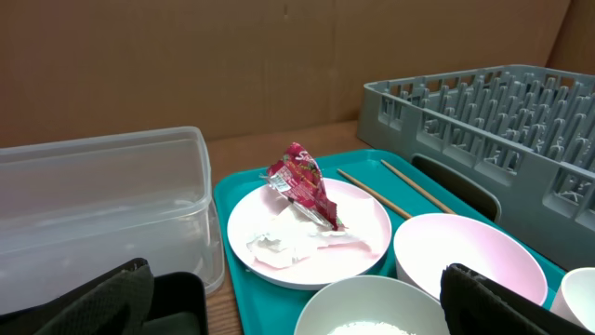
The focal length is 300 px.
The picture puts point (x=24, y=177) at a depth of 0.339 metres.
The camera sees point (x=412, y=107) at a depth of 0.476 metres.
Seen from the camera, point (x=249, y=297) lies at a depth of 0.287 metres.
